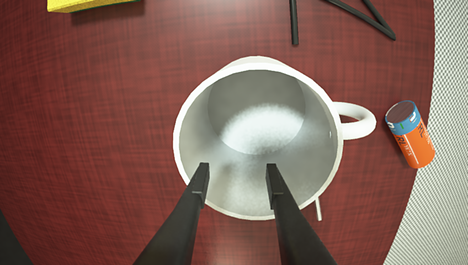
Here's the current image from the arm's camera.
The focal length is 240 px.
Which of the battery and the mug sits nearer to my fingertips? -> mug
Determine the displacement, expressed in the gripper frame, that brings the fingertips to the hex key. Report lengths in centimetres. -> 8.5 to the right, then 9.7 down, then 7.8 forward
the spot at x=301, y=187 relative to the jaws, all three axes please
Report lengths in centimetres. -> 4.1 to the right, then 2.0 down, then 1.2 forward
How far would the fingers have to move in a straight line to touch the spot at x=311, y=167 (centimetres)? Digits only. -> 5.5
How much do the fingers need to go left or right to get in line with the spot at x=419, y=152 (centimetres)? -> 16.9 to the right
